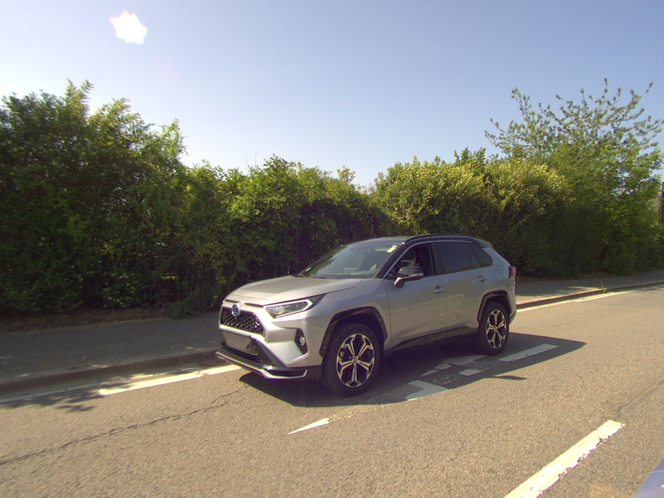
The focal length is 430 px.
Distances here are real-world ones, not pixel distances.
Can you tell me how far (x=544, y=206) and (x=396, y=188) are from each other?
663 centimetres

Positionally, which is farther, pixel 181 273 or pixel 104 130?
pixel 181 273

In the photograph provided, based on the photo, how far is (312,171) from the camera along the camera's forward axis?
1084 cm

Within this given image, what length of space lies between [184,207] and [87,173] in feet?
7.96

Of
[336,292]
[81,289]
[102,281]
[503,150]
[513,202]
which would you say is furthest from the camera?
[503,150]

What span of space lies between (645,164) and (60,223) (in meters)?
24.8

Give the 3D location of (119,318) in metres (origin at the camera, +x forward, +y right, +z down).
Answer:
(7.80, -3.82, 1.21)

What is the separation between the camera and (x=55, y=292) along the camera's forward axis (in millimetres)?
7532

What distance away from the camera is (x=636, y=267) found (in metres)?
25.3

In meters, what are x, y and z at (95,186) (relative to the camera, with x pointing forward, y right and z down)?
(7.59, -4.16, -1.05)

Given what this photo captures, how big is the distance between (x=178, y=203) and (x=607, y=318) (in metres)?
9.60

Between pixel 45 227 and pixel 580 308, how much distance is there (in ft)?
39.7

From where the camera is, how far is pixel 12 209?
698 cm

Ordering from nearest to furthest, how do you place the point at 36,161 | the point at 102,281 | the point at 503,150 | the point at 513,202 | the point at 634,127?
1. the point at 36,161
2. the point at 102,281
3. the point at 513,202
4. the point at 634,127
5. the point at 503,150

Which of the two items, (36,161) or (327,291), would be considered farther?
(36,161)

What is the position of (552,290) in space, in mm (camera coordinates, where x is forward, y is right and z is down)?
(14435, 7327, 1309)

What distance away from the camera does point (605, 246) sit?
23.3 metres

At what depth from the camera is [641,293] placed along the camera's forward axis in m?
14.6

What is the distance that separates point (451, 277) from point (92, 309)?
265 inches

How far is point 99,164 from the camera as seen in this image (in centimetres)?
751

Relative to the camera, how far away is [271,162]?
9.38m

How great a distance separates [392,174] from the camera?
567 inches

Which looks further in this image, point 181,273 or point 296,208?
point 296,208
